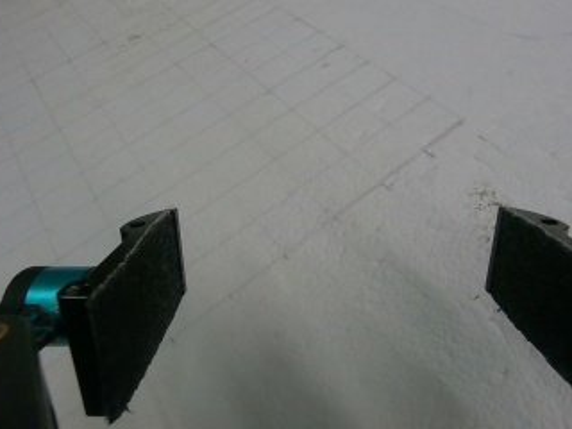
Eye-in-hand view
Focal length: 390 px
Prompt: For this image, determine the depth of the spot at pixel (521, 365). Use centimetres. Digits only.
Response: 11.0

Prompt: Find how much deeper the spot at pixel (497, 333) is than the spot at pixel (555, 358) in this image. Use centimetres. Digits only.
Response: 3.9

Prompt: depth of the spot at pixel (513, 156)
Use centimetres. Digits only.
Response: 14.9

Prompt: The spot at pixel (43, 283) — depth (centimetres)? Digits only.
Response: 7.1

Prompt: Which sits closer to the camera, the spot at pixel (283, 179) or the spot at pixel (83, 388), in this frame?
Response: spot at pixel (83, 388)

